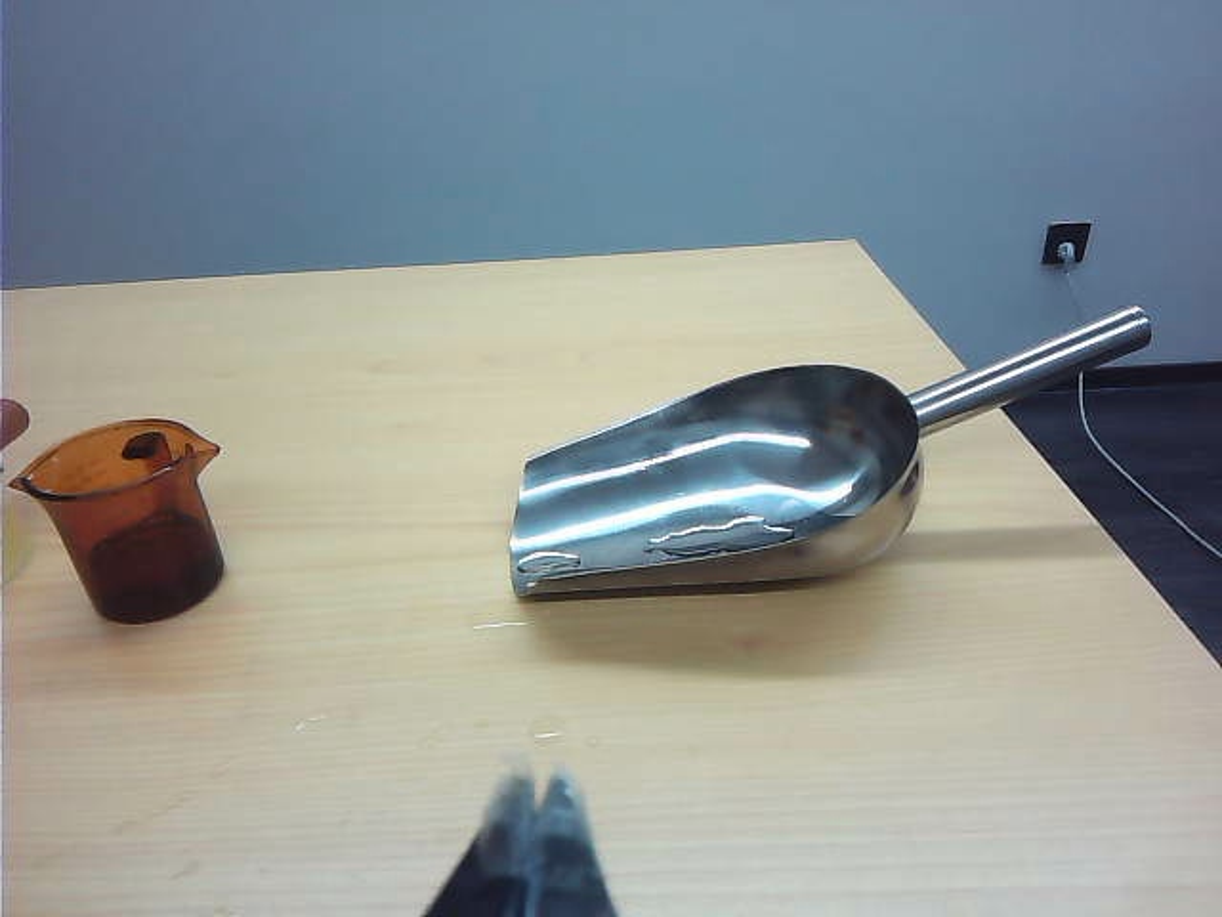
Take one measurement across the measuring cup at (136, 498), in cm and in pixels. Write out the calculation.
True size: about 8.0 cm
Edges: (90, 430), (204, 597)
Size in pixels = sqrt((204 - 90)^2 + (597 - 430)^2) = 202 px
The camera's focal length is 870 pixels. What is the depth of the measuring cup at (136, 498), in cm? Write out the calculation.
Distance = focal length * true size / size in pixels = 870 * 8.0 / 202 = 34.5 cm
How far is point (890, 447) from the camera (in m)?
0.335
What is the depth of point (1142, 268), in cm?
194.7
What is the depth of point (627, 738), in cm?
28.3
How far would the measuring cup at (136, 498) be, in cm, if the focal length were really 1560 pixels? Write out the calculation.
Distance = focal length * true size / size in pixels = 1560 * 8.0 / 202 = 61.8 cm
